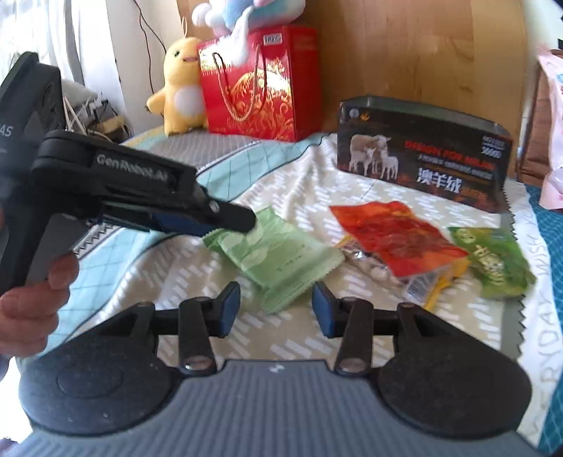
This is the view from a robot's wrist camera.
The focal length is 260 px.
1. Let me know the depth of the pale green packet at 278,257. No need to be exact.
It's about 18cm away.
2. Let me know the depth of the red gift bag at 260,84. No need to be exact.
It's about 38cm away.
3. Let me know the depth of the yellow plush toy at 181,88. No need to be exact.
It's about 46cm away.
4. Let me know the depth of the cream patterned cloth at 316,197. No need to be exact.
It's about 26cm away.
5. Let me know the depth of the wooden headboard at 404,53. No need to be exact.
It's about 30cm away.
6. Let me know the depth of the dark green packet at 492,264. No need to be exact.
It's about 14cm away.
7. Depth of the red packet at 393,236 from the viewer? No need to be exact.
The red packet at 393,236 sits about 16cm away.
